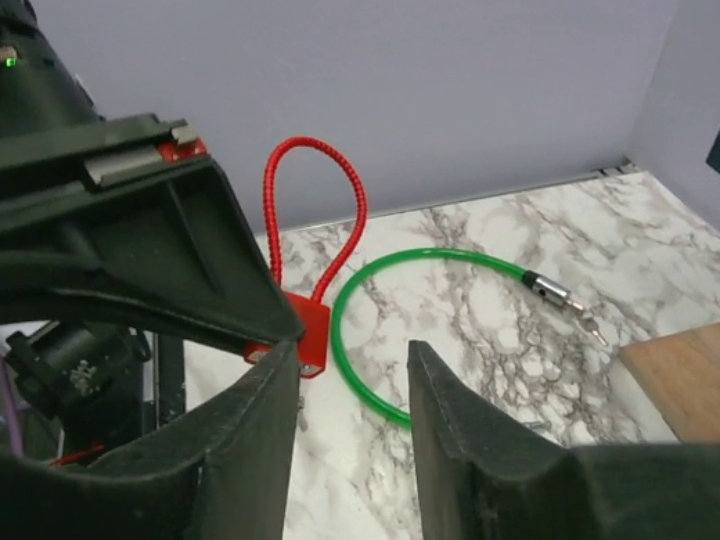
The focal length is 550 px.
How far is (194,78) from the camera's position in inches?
24.73

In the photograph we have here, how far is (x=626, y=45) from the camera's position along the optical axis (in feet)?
2.459

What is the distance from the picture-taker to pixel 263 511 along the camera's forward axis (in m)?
0.096

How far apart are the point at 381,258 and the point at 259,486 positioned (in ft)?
1.977

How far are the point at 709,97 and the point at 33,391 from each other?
0.839 meters

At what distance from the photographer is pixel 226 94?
65.1 centimetres

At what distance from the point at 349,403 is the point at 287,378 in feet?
1.431

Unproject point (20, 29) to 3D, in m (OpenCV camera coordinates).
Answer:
(-0.129, -0.091, 0.209)

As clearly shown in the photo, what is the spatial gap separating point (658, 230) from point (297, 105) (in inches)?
20.13

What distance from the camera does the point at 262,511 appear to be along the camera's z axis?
3.78 inches

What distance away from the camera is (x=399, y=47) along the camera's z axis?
26.26 inches

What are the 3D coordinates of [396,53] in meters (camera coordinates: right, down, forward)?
(0.045, -0.266, 0.671)

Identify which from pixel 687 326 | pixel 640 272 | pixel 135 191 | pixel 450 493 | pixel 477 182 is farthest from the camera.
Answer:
pixel 477 182

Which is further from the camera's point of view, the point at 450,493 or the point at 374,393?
the point at 374,393

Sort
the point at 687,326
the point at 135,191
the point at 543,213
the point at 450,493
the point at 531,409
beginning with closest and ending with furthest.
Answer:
the point at 450,493, the point at 135,191, the point at 531,409, the point at 687,326, the point at 543,213

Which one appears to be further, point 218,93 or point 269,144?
point 269,144

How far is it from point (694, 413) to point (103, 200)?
549mm

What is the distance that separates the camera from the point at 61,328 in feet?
1.428

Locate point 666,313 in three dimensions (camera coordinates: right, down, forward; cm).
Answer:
(35.9, 5.1, 62.1)

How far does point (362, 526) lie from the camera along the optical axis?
1.503ft

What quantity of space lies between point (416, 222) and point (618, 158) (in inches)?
15.49

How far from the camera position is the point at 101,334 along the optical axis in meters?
0.450
